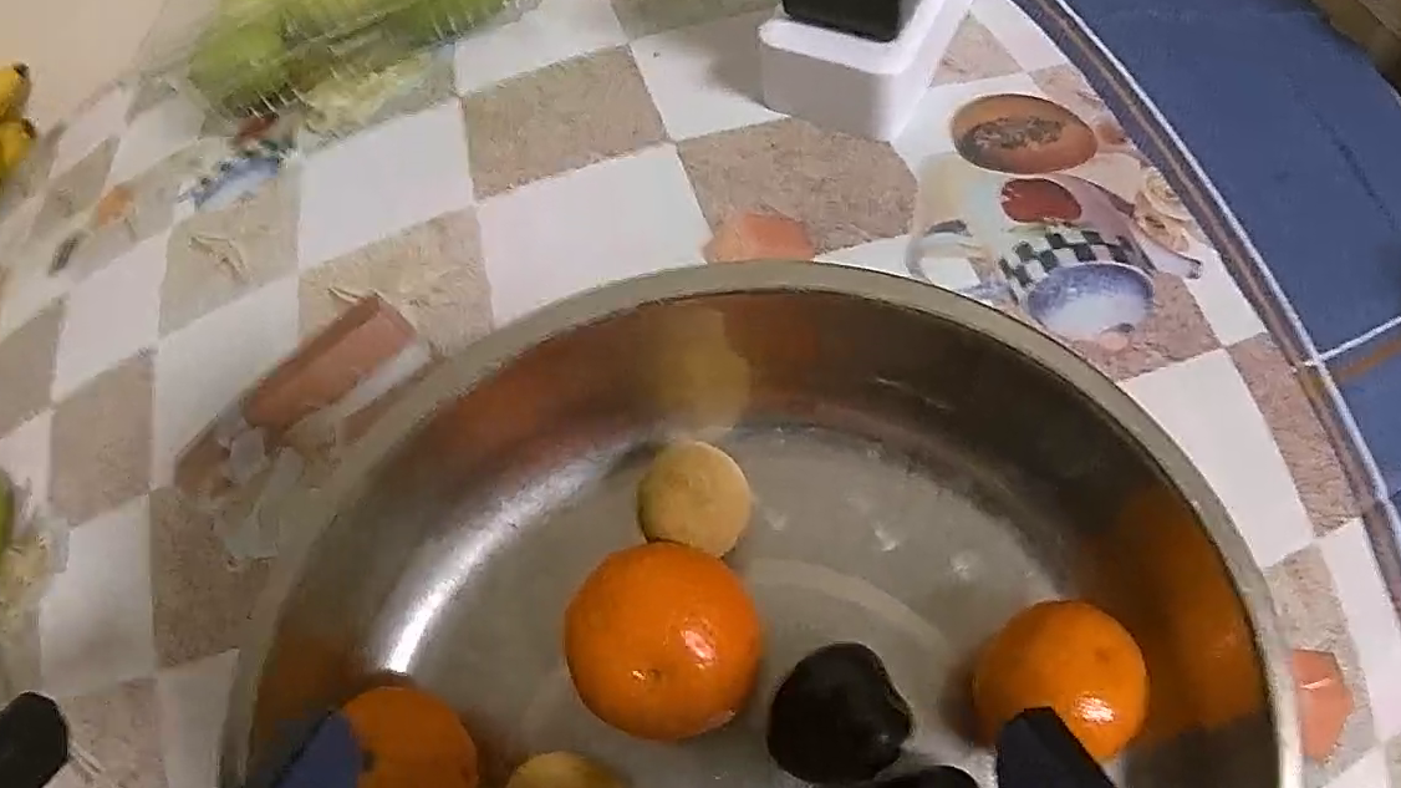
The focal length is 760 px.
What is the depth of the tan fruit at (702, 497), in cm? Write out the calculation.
True size ≈ 2.4 cm
Edges: (643, 482), (750, 509)
Size in pixels = √((750 - 643)² + (509 - 482)²) = 110 px
Distance = focal length · true size / size in pixels = 760 · 2.4 / 110 = 16.6 cm
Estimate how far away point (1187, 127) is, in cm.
20.1
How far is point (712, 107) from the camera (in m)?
0.226
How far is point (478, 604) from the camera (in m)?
0.178
